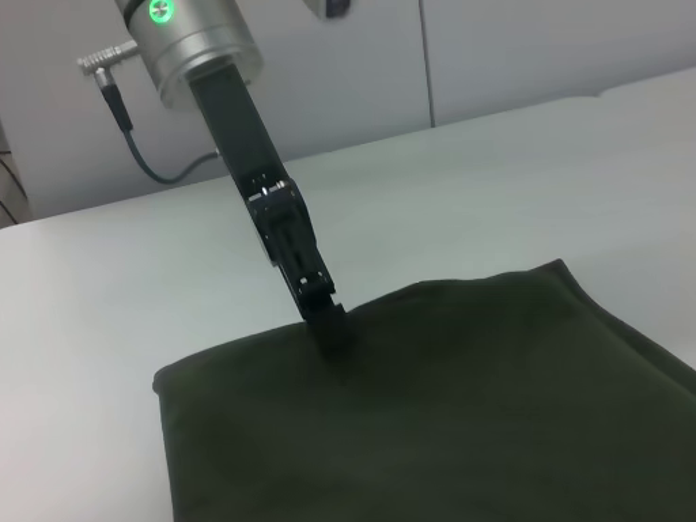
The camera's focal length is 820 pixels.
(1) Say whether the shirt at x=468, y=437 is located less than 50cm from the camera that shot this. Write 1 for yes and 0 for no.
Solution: 1
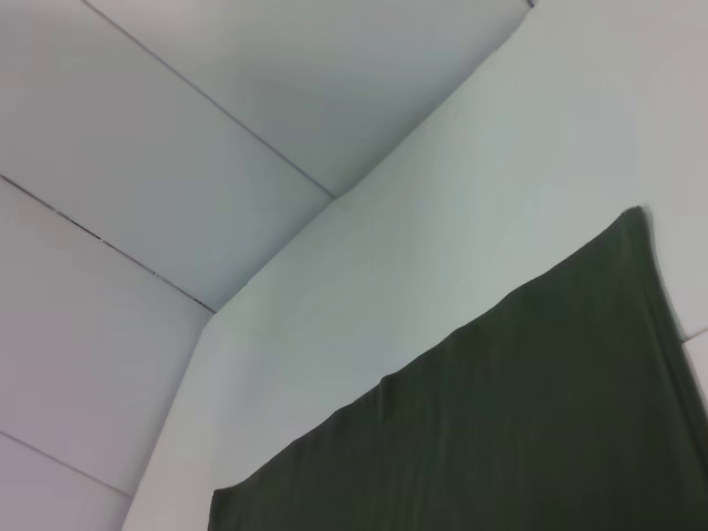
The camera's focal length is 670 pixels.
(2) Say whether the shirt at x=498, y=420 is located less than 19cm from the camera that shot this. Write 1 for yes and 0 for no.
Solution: 0
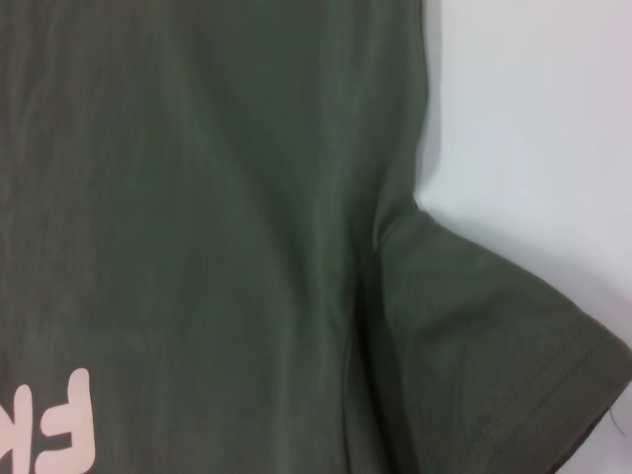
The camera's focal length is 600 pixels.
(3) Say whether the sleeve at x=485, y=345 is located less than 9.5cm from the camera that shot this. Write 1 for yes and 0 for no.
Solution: 0
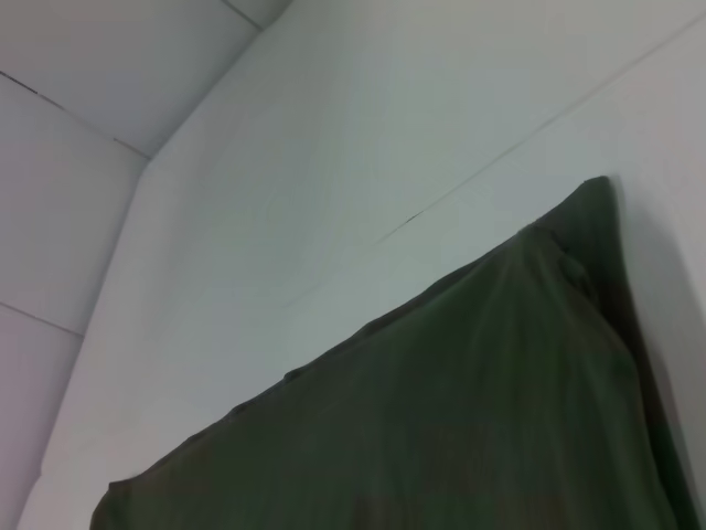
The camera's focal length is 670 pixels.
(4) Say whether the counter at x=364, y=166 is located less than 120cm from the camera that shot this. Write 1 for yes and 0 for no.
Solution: 1
